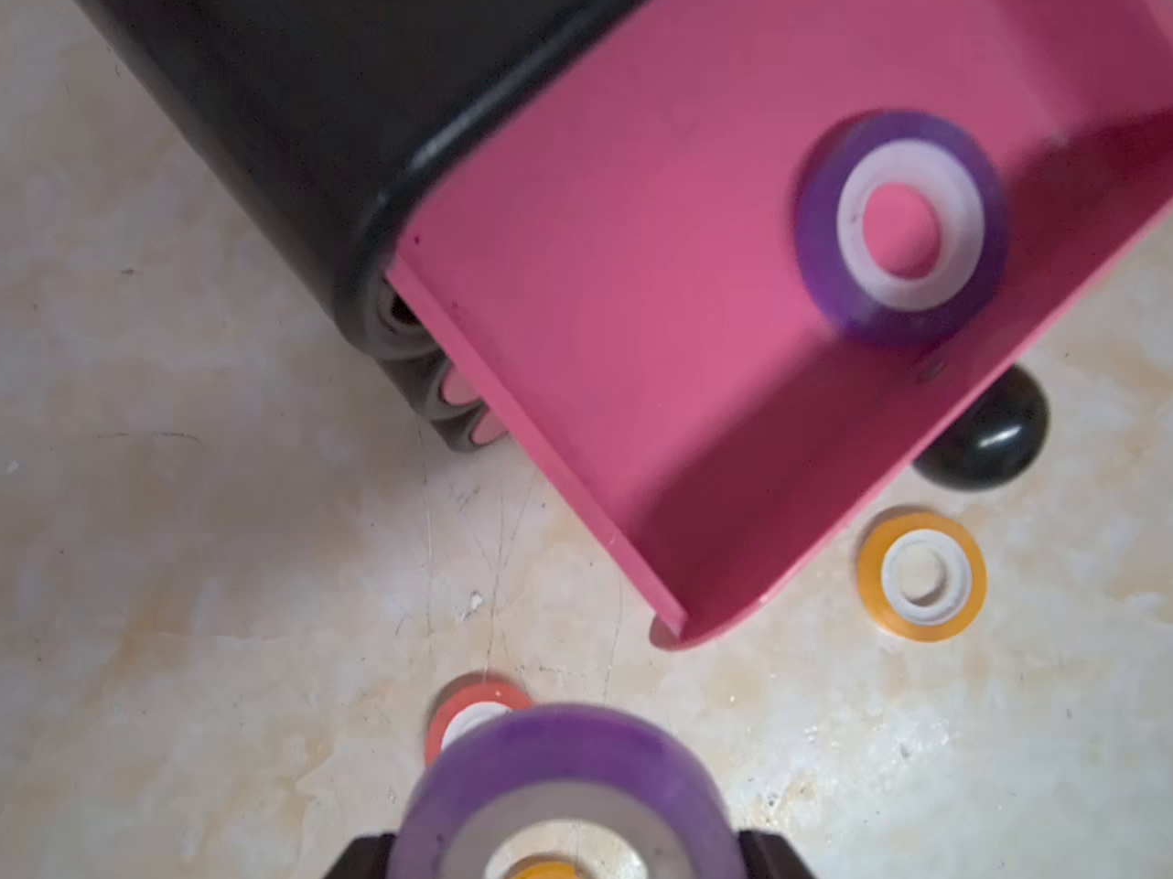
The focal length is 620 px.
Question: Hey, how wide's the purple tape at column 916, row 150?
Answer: About 56 mm

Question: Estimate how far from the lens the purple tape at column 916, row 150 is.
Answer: About 156 mm

